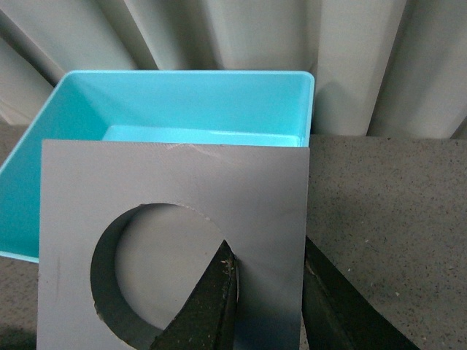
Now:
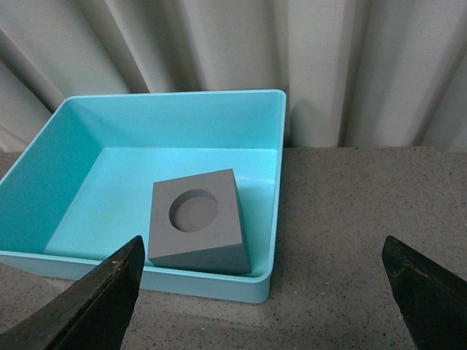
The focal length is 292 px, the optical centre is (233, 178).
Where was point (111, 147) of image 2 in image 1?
[117, 125]
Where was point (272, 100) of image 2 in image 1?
[298, 83]
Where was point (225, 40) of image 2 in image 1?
[246, 11]
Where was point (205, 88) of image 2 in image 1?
[221, 67]
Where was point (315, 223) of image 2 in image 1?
[337, 224]
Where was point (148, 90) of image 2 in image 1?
[157, 67]
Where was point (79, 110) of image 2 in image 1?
[82, 85]
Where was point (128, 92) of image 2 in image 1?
[135, 68]
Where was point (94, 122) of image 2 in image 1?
[99, 99]
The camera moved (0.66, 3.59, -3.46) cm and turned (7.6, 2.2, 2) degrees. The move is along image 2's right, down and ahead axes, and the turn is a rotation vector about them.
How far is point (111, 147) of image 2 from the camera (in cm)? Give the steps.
Same point in image 1: (117, 125)
Lens distortion: small
With the camera's turn undone = (117, 125) rotated by (-7.6, -2.2, -2) degrees = (104, 168)
Parallax in y = 168 - 147 = 21 px
Pixels from centre = 168 - 178 = -10 px
Depth = (focal length · move down - pixels from centre · move ahead) / parallax = (292 · 3.59 - (-10) · (-3.46)) / 21 = (1048.28 - 34.6) / 21 = 1013.68 / 21 = 48.3 cm
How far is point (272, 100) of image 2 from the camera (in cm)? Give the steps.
Same point in image 1: (298, 83)
Lens distortion: small
With the camera's turn undone = (298, 83) rotated by (-7.6, -2.2, -2) degrees = (282, 123)
Parallax in y = 123 - 100 = 23 px
Pixels from centre = 123 - 178 = -55 px
Depth = (focal length · move down - pixels from centre · move ahead) / parallax = (292 · 3.59 - (-55) · (-3.46)) / 23 = (1048.28 - 190.3) / 23 = 857.98 / 23 = 37.3 cm
